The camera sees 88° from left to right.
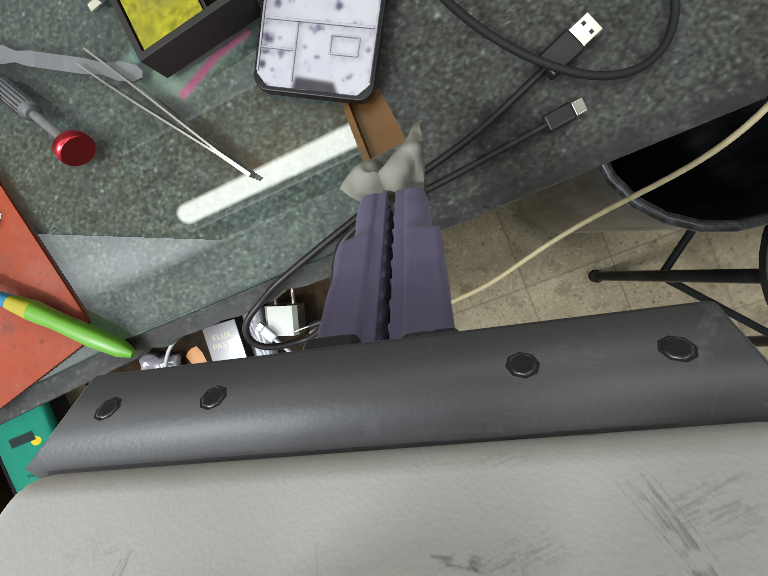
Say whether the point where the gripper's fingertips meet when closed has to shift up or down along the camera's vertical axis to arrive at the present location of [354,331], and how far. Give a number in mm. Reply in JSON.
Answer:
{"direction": "down", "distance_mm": 38}

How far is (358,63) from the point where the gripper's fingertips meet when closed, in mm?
123

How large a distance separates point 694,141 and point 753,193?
0.677 feet

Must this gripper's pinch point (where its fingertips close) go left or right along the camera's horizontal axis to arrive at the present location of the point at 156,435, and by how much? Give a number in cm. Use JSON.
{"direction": "left", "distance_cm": 4.1}

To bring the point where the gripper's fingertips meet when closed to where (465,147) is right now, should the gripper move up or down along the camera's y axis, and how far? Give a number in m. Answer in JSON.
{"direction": "up", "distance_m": 0.053}

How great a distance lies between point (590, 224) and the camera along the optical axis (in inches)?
23.97

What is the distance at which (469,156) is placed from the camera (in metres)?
0.23

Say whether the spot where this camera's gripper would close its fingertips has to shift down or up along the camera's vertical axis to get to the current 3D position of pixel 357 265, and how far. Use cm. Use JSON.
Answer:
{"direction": "down", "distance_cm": 2.2}

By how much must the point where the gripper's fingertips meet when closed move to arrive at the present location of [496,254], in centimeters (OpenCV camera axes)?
(26.6, -5.3, 81.2)

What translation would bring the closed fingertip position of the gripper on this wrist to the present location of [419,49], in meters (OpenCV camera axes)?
(0.015, -0.108, 0.078)

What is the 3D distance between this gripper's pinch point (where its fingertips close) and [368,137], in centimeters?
10.8

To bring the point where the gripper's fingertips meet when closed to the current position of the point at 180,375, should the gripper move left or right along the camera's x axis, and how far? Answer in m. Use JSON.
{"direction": "left", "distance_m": 0.042}

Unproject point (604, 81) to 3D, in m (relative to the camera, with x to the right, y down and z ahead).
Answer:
(0.119, -0.111, 0.215)

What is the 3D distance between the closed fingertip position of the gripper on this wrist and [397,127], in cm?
10.7

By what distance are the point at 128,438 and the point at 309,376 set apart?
1.20 inches

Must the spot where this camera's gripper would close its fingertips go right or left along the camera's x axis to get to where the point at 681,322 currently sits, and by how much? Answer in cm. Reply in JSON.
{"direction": "right", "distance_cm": 3.9}

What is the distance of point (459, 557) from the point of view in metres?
0.04

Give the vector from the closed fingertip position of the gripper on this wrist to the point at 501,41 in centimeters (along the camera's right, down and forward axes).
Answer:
(5.6, -10.0, 5.6)

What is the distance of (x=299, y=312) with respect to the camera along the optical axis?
0.40 meters
